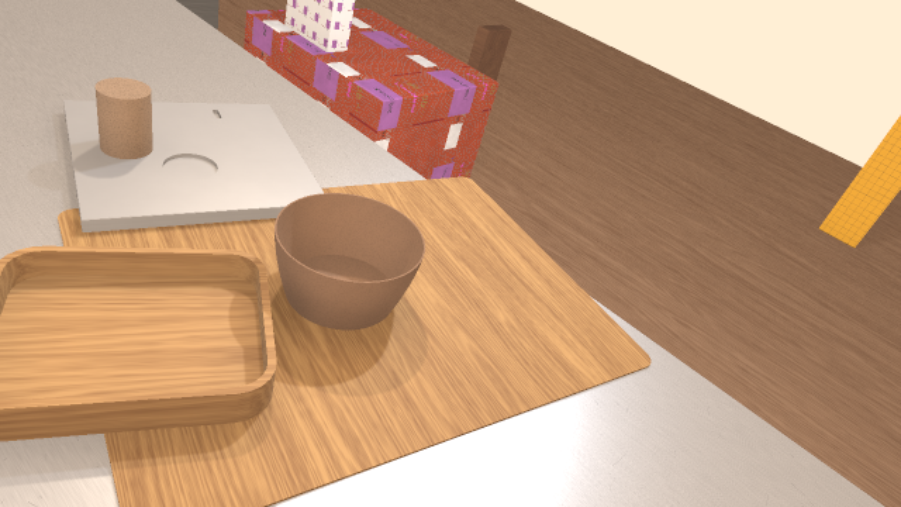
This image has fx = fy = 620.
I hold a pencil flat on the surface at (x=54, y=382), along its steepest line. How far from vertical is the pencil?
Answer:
90°
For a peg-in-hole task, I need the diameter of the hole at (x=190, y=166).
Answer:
0.050 meters
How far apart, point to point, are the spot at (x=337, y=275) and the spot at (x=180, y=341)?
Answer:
0.147 meters
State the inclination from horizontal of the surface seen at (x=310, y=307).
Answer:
74°
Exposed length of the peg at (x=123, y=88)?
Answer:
0.062 meters
